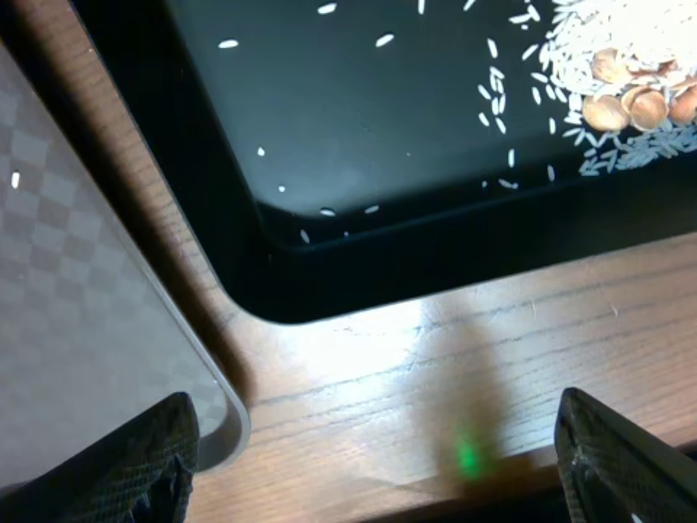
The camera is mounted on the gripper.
The black tray located at x=357, y=111 is the target. How far do I shift sideways and vertically to align?
A: left by 0.004m; up by 0.048m B: left by 0.004m; down by 0.048m
A
The black tray located at x=357, y=111 — how far ahead of the fingertips along the approach axis?
A: 0.113m B: 0.056m
A
